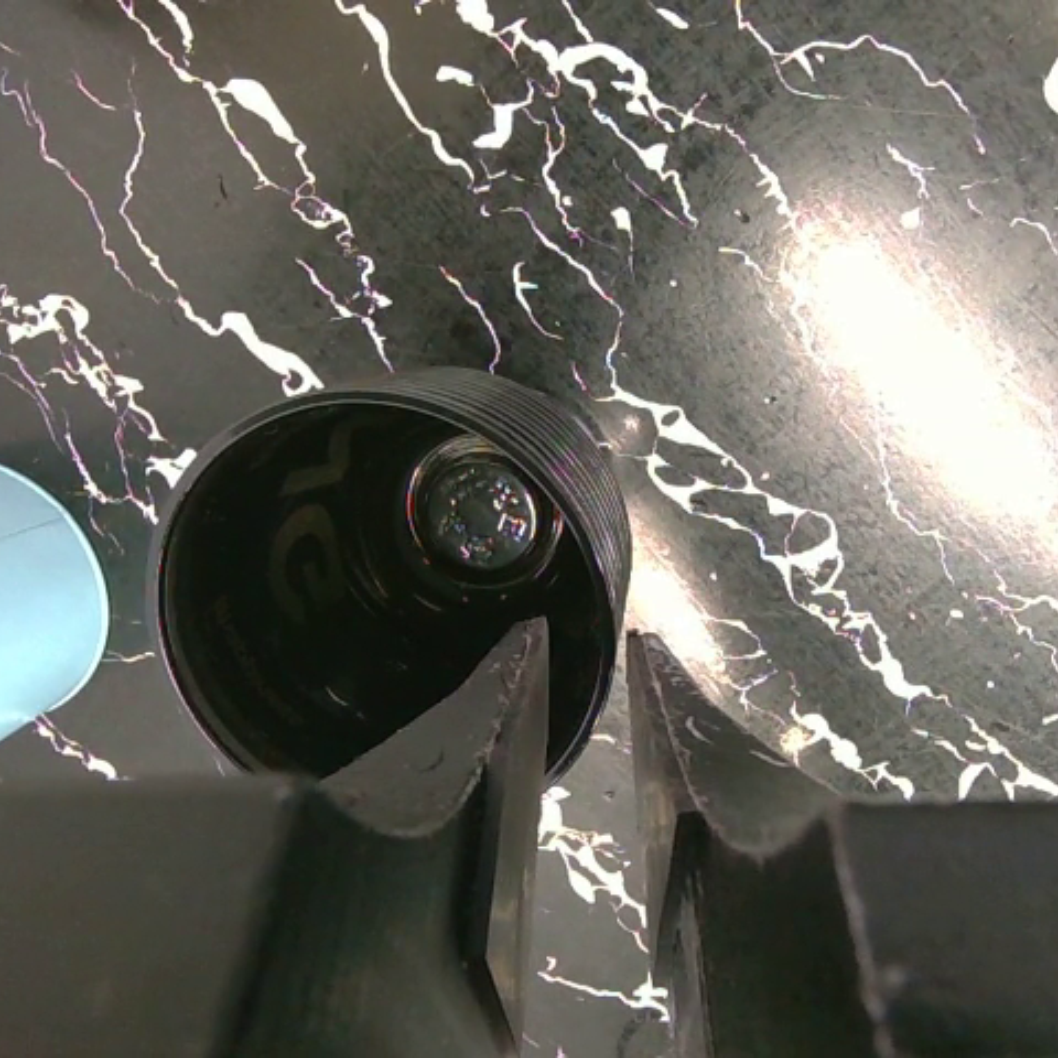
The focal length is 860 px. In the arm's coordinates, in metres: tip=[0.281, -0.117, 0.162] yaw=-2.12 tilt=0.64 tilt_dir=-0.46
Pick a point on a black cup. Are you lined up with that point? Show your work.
Black cup: at (351, 545)
Where the gripper would land if lowered vertically: (628, 495)
Gap right in the picture ≈ -0.068 m
Gap up in the picture ≈ 0.000 m
Picture right, in the arm's axes = (cos(yaw), sin(yaw)) = (cos(-2.12), sin(-2.12)) = (-0.522, -0.853)
Picture up, in the arm's axes = (-sin(yaw), cos(yaw)) = (0.853, -0.522)
Move = gap right × picture right + gap up × picture up = -0.068 × (-0.522, -0.853) + 0.000 × (0.853, -0.522) = (0.035, 0.058) m
Target = tip + move = (0.281, -0.117) + (0.035, 0.058) = (0.316, -0.059) m
Length of the move = √(0.035² + 0.058²) = 0.068 m
Lined up (within 0.02 m)? 0.068 ≥ 0.02, so no
